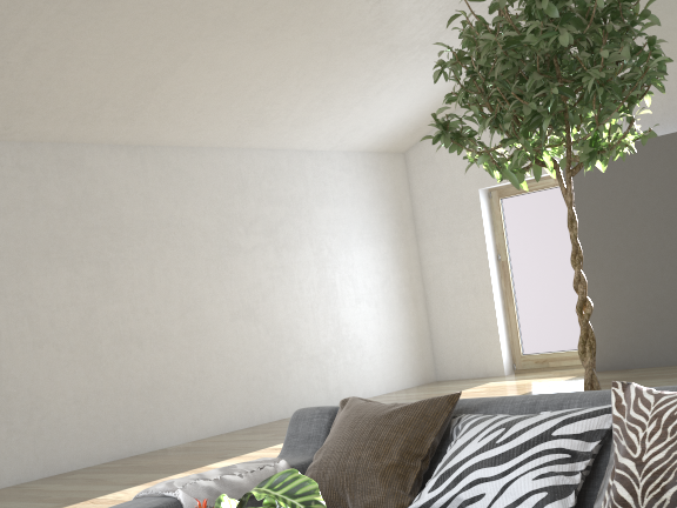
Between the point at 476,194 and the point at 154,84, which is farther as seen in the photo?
the point at 476,194

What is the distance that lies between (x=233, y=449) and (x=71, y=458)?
4.55 ft

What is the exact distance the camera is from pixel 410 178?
12579 millimetres

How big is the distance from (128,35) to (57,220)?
1805mm

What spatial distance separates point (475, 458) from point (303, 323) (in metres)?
8.29

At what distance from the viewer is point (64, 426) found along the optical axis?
873 cm

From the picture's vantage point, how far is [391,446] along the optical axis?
2.97 m

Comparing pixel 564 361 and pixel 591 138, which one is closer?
pixel 591 138

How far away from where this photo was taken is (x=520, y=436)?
2.67 meters

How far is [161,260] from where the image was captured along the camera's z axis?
9723 mm

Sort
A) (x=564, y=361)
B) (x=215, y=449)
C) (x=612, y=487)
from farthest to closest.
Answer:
1. (x=564, y=361)
2. (x=215, y=449)
3. (x=612, y=487)

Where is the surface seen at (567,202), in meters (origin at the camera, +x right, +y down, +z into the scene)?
(0.73, -0.16, 3.32)

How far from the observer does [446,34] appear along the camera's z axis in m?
10.3

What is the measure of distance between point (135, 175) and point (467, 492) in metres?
7.45

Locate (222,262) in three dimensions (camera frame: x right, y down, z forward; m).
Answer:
(-1.13, 0.09, 10.27)

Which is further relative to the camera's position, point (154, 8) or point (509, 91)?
point (154, 8)

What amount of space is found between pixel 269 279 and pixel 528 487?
8.24m

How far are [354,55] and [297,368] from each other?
3.22 metres

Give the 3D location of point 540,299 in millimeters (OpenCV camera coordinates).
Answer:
(2276, 511, 11683)

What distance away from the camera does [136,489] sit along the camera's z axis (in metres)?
7.05

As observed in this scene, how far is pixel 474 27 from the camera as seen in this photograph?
11.5 feet

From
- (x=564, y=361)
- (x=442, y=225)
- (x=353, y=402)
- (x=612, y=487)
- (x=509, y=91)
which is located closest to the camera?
(x=612, y=487)

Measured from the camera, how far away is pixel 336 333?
1130 centimetres
